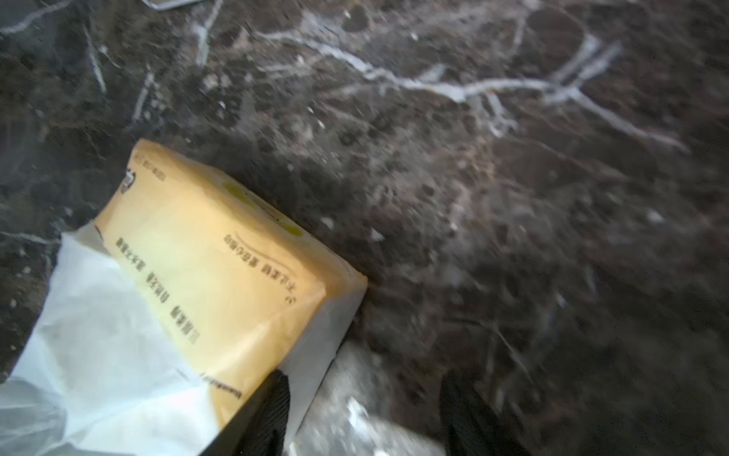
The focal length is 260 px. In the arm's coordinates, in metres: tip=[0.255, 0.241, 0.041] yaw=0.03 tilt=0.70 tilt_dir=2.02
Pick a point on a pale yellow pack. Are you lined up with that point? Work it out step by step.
Pale yellow pack: pixel (236, 279)
Going straight down, the gripper lands at: (381, 358)
Gap right in the image ≈ -0.041 m
Gap up in the image ≈ 0.034 m
Image right, in the arm's axes = (cos(yaw), sin(yaw)) = (cos(0.03), sin(0.03)) = (1.000, 0.030)
Image up, in the arm's axes = (-sin(yaw), cos(yaw)) = (-0.030, 1.000)
Move = gap right × image right + gap up × image up = -0.041 × (1.000, 0.030) + 0.034 × (-0.030, 1.000) = (-0.042, 0.033) m
New position = tip + move = (0.255, 0.241) + (-0.042, 0.033) = (0.213, 0.274) m
Length of the move = √((-0.042)² + 0.033²) = 0.053 m
Lined up (within 0.02 m)? 0.053 ≥ 0.02, so no
